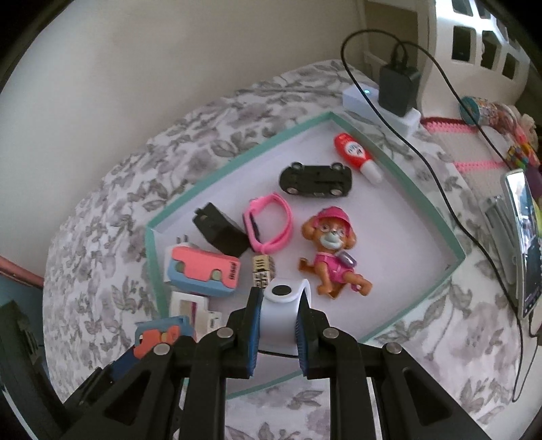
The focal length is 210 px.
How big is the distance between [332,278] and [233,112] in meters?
0.328

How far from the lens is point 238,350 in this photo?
7.2cm

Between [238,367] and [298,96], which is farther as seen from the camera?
[298,96]

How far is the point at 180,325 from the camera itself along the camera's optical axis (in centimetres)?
14.0

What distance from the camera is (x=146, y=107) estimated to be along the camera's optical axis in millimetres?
357

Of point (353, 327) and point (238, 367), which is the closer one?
point (238, 367)

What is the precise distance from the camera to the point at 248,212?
20.9cm

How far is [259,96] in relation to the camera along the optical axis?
323 millimetres

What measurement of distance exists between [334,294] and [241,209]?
0.456 feet

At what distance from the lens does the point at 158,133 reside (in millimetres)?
392

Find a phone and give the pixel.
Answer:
(522, 244)

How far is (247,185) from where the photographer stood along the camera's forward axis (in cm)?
24.6

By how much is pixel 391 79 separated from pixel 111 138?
0.615m

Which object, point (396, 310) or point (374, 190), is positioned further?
point (374, 190)

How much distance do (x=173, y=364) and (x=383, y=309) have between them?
16.8 cm

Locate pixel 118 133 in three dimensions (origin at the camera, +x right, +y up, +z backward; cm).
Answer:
(-41.0, 27.6, -37.6)

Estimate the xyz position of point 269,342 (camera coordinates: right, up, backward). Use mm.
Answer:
(-3, -55, -102)

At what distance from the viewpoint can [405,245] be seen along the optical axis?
6.80 inches
